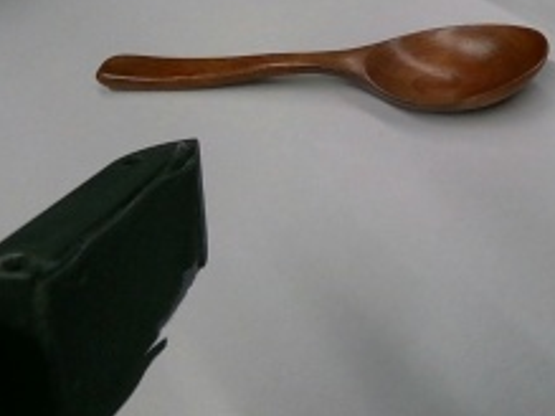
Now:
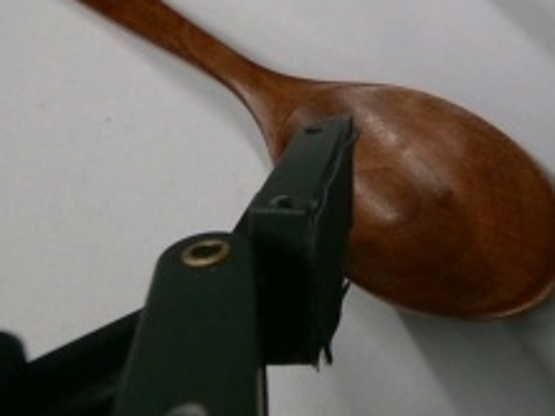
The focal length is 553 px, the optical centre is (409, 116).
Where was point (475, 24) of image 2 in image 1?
[470, 6]
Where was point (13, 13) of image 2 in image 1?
[161, 32]
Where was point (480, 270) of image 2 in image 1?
[495, 97]
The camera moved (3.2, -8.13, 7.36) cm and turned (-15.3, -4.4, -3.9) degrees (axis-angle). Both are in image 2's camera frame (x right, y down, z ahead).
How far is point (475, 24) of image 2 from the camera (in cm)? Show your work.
Same point in image 1: (470, 6)
Lens distortion: small
Without the rotation = (470, 6) rotated by (15.3, 4.4, 3.9) degrees = (535, -156)
Disparity in y = -156 - 24 = -180 px
Pixels from centre = -156 - 116 = -272 px
Depth = (focal length · move down - pixels from centre · move ahead) / disparity = (553 · (-8.13) - (-272) · 7.36) / (-180) = (-4495.89 - (-2001.92)) / (-180) = -2493.97 / (-180) = 13.9 cm
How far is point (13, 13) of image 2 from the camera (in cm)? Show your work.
Same point in image 1: (161, 32)
Lens distortion: small
Without the rotation = (161, 32) rotated by (15.3, 4.4, 3.9) degrees = (204, -141)
Disparity in x = 204 - 13 = 191 px
Pixels from centre = 204 - 409 = -205 px
Depth = (focal length · move right - pixels from centre · move ahead) / disparity = (553 · 3.2 - (-205) · 7.36) / 191 = (1769.6 - (-1508.8)) / 191 = 3278.4 / 191 = 17.2 cm
